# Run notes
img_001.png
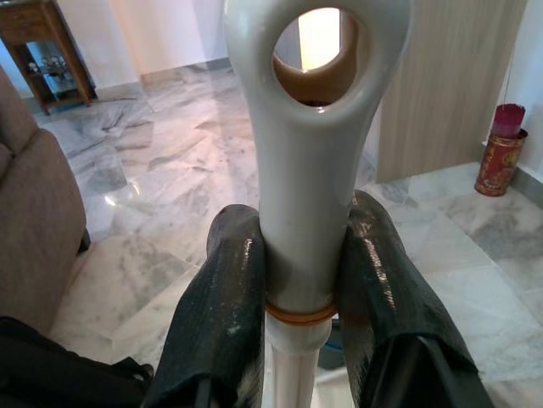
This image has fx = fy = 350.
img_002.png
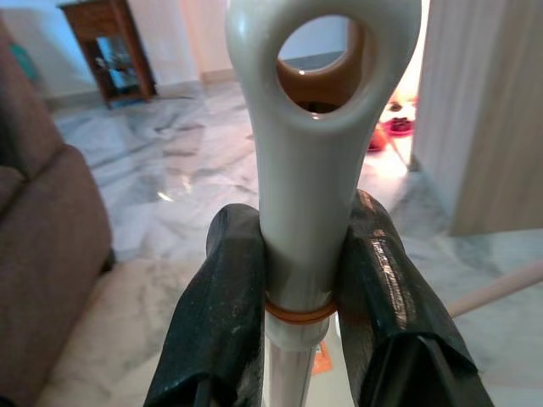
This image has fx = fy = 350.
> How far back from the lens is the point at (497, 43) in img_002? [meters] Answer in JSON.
{"answer_m": 0.737}
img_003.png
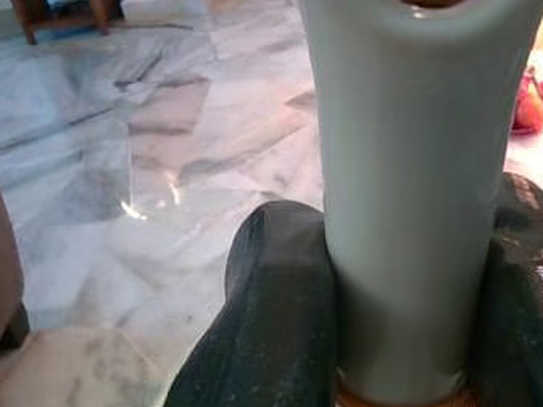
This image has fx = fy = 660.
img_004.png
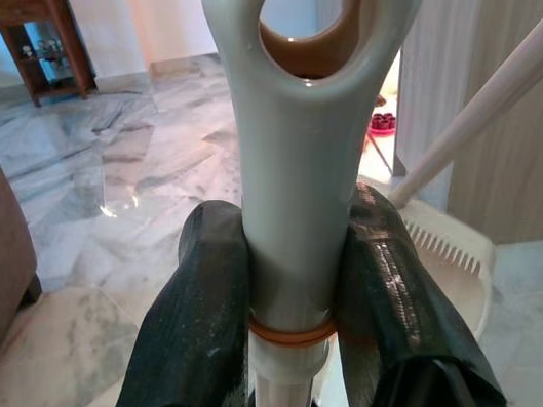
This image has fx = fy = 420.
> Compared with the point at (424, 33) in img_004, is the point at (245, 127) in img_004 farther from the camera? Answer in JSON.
{"answer": false}
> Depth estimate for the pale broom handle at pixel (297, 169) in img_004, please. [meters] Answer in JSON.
{"answer_m": 0.067}
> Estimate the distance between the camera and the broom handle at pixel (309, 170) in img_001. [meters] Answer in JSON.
{"answer_m": 0.065}
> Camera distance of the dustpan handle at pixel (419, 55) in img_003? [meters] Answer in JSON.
{"answer_m": 0.059}
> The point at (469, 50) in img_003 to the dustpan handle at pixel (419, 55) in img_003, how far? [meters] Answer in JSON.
{"answer_m": 0.005}
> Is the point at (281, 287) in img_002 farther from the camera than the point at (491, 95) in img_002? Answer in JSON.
{"answer": false}
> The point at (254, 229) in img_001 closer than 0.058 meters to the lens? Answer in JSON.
{"answer": false}
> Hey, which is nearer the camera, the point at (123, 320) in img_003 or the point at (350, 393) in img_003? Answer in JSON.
{"answer": "point at (350, 393) in img_003"}
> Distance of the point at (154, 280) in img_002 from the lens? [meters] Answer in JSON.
{"answer_m": 1.093}
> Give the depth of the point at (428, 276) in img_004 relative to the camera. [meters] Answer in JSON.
{"answer_m": 0.072}
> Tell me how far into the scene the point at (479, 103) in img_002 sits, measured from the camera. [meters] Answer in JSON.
{"answer_m": 0.817}
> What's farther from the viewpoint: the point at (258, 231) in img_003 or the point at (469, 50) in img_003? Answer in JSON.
{"answer": "point at (258, 231) in img_003"}
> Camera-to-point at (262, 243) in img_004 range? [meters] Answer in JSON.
{"answer_m": 0.079}
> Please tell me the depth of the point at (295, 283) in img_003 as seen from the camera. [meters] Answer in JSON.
{"answer_m": 0.076}
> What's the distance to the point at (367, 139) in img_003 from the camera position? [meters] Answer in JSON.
{"answer_m": 0.066}
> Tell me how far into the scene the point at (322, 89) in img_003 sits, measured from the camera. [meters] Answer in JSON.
{"answer_m": 0.070}
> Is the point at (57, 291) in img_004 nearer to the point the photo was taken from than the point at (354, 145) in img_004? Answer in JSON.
{"answer": false}
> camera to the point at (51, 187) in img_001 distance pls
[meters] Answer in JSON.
{"answer_m": 0.976}
